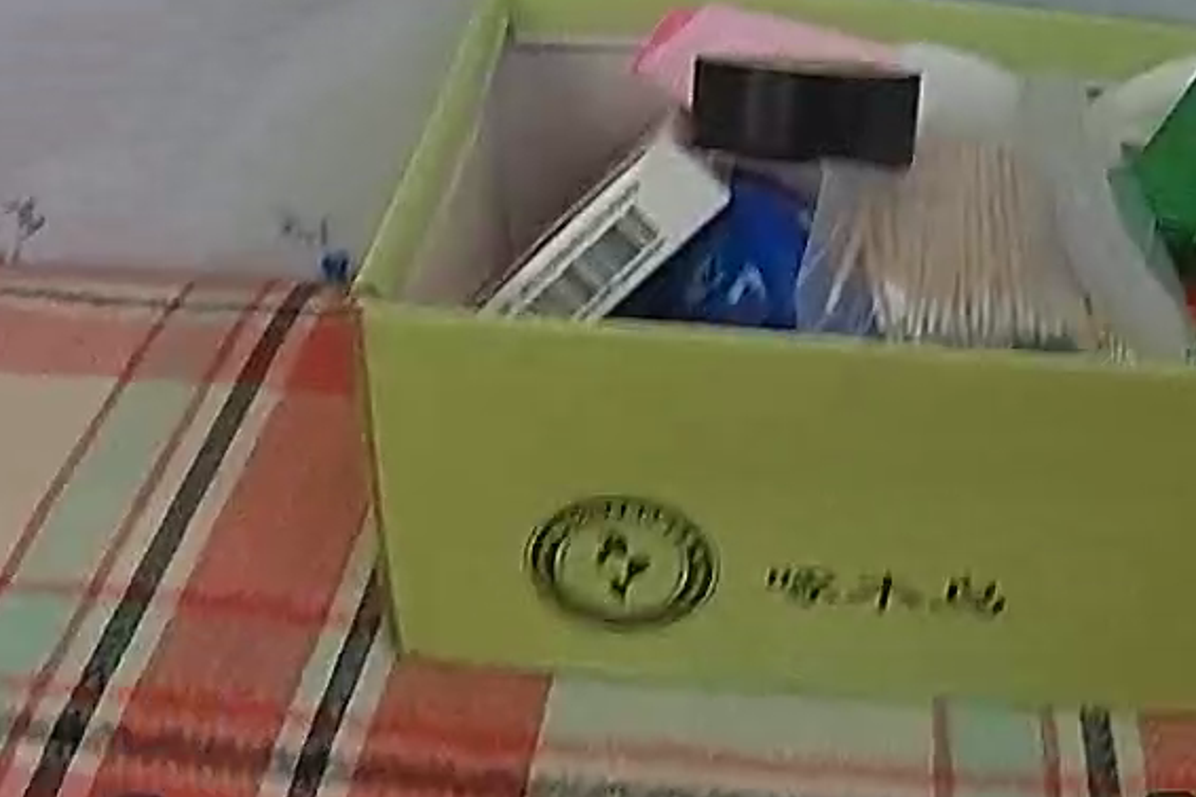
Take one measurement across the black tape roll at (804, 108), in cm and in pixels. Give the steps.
Real size: about 4.8 cm
Opposite edges: (683, 108), (917, 119)
Apparent size = sqrt((917 - 683)^2 + (119 - 108)^2) = 234 px
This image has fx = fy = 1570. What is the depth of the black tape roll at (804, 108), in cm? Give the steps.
Distance = focal length * real size / apparent size = 1570 * 4.8 / 234 = 32.2 cm
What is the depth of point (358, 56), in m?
0.407
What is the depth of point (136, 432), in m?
0.374
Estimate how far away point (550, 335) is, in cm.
26.4
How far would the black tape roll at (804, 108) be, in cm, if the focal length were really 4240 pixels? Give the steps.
Distance = focal length * real size / apparent size = 4240 * 4.8 / 234 = 87.0 cm
